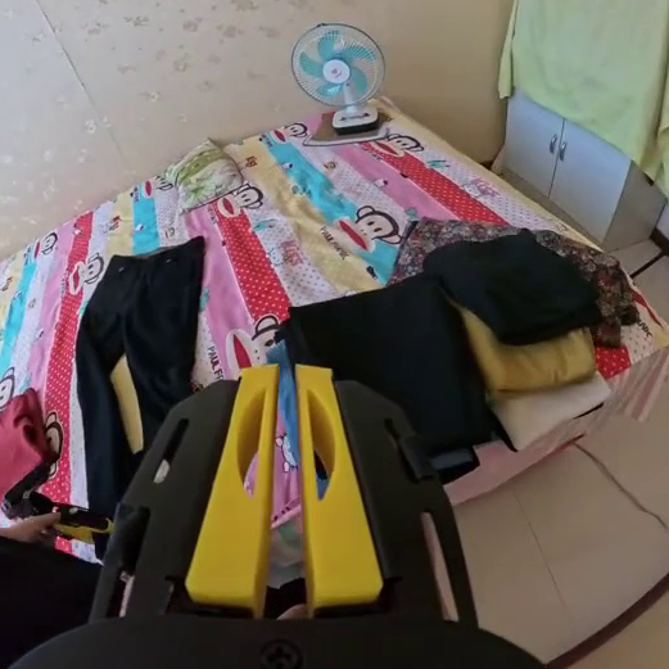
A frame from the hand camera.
Give me the range from the camera to the spot at pixel [367, 172]. (Unit: m) Answer in a sentence.
The spot at pixel [367, 172] has a depth from the camera of 1.1 meters.
Tell me which of the spot at pixel [64, 398] and the spot at pixel [290, 78] is more distant from the lens. Answer in a sentence.
Of the spot at pixel [64, 398] and the spot at pixel [290, 78], the one sitting further away is the spot at pixel [290, 78].
How much distance separates the camera from the spot at pixel [43, 98] in m? Answer in a sentence.
From where the picture was taken, the spot at pixel [43, 98] is about 1.0 meters away.
